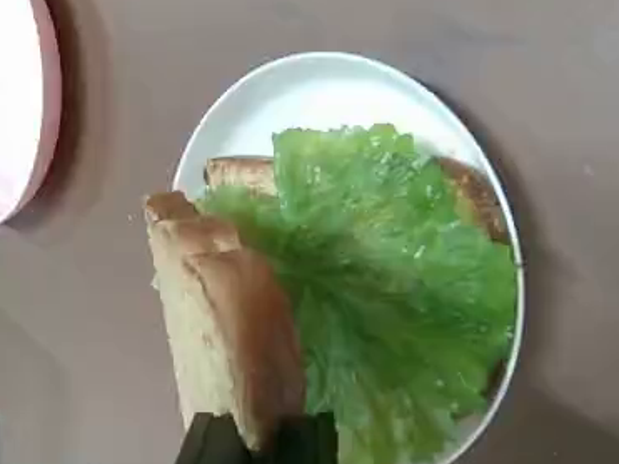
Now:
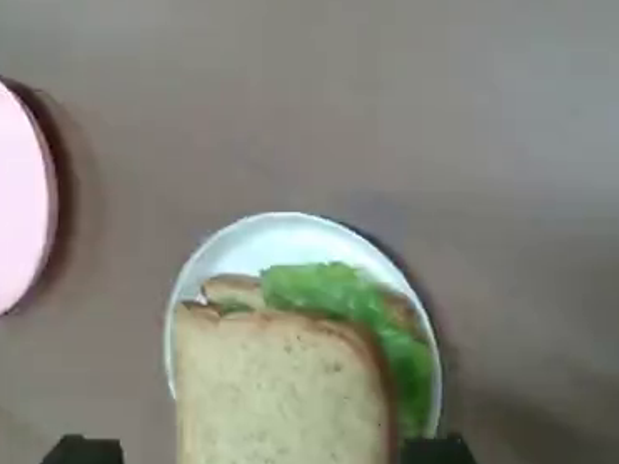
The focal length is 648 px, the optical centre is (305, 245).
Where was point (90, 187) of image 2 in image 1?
[98, 64]
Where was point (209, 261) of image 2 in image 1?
[217, 138]
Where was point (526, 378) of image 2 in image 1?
out of view
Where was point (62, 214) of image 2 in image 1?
[72, 102]
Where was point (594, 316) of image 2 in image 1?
out of view
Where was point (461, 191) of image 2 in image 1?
out of view
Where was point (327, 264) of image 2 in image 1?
[363, 127]
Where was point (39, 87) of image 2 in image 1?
out of view
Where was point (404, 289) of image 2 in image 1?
[475, 158]
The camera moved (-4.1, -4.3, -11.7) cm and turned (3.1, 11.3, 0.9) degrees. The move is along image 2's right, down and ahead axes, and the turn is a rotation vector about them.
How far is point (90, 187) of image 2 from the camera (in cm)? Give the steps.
Match in image 1: (98, 64)
Lens distortion: small
Without the rotation = (98, 64) rotated by (-3.1, -11.3, -0.9) degrees = (-53, 92)
Shift in x = -53 - 90 = -143 px
Pixels from centre = -53 - 305 = -358 px
Depth = (focal length * move right - pixels from centre * move ahead) / shift = (648 * (-4.1) - (-358) * (-11.7)) / (-143) = (-2656.8 - 4188.6) / (-143) = -6845.4 / (-143) = 47.9 cm
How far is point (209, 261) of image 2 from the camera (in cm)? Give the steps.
Match in image 1: (217, 138)
Lens distortion: small
Without the rotation = (217, 138) rotated by (-3.1, -11.3, -0.9) degrees = (81, 172)
Shift in x = 81 - 209 = -128 px
Pixels from centre = 81 - 305 = -224 px
Depth = (focal length * move right - pixels from centre * move ahead) / shift = (648 * (-4.1) - (-224) * (-11.7)) / (-128) = (-2656.8 - 2620.8) / (-128) = -5277.6 / (-128) = 41.2 cm
